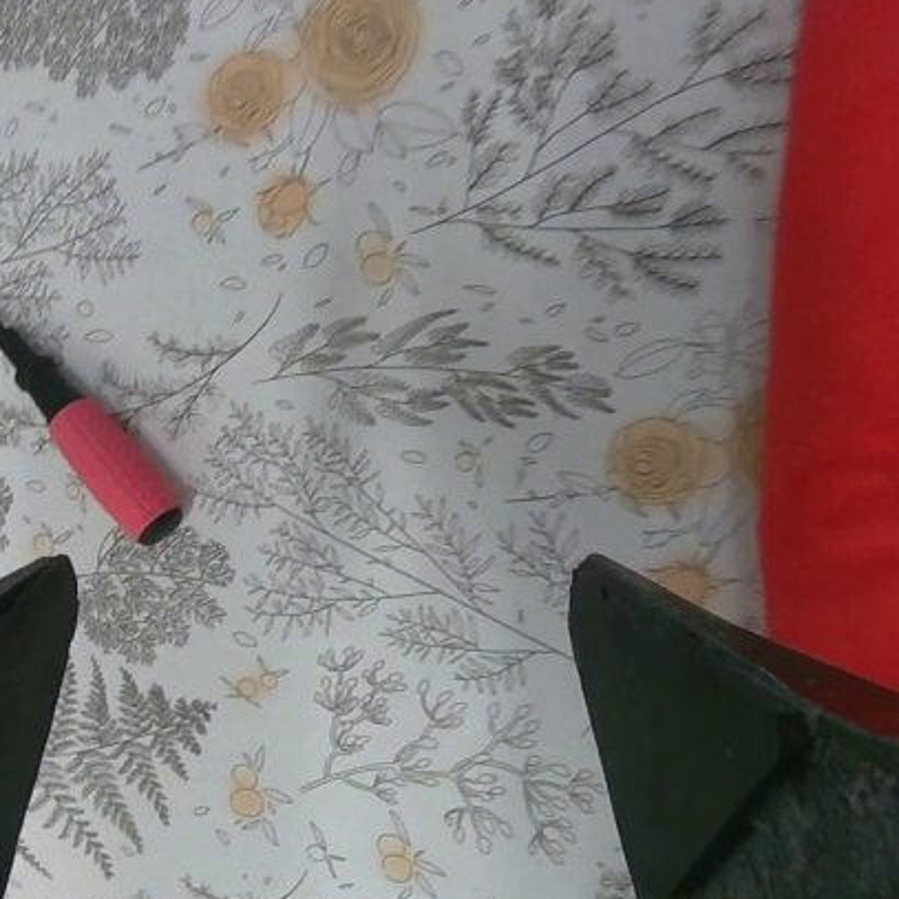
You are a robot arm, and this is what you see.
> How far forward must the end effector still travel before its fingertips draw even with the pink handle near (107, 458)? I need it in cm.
10.7 centimetres
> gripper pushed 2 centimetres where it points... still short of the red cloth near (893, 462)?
yep
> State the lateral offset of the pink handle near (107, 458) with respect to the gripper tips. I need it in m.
left: 0.073 metres
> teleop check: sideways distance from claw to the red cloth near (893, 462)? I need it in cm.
right: 14.6 centimetres
